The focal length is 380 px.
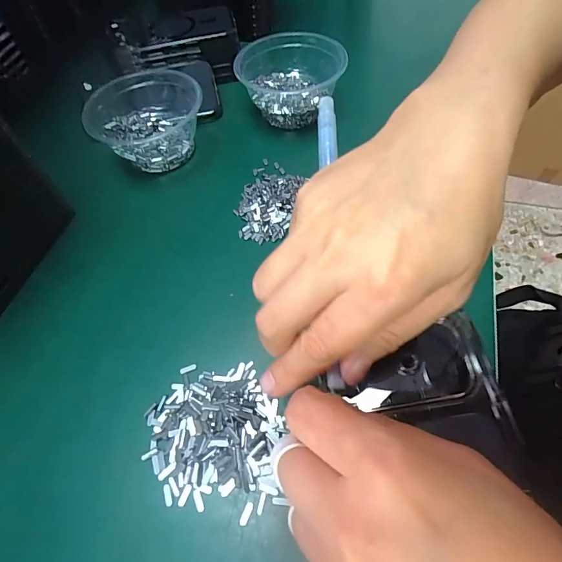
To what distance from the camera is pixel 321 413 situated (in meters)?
0.132

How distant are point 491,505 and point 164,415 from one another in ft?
0.665

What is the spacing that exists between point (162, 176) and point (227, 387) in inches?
9.31

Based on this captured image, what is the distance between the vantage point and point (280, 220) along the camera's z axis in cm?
33.2

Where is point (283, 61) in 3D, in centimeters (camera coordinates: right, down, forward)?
(0.3, -24.4, 41.9)

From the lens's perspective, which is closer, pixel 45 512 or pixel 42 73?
pixel 45 512

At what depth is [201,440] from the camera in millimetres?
234

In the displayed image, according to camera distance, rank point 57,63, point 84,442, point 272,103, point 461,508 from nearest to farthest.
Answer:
point 461,508 → point 272,103 → point 84,442 → point 57,63

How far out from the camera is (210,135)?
42.7cm

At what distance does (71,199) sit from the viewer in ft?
1.185

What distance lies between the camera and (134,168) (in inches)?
15.02

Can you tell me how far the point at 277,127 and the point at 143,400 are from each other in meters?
0.364

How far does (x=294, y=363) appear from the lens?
0.169 m

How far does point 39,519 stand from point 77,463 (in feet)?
0.186

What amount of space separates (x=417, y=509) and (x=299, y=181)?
0.986 ft

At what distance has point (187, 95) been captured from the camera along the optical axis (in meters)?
0.391

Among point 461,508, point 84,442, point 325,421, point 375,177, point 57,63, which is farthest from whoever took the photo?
point 57,63

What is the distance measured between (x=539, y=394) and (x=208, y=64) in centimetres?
46.6

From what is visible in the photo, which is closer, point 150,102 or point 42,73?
point 150,102

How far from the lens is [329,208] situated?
0.513ft

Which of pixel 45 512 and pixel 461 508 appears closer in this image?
pixel 461 508

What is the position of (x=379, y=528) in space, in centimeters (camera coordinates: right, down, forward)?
(2.7, 6.7, 10.2)

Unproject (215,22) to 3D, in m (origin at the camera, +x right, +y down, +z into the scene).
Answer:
(-0.074, -0.292, 0.427)
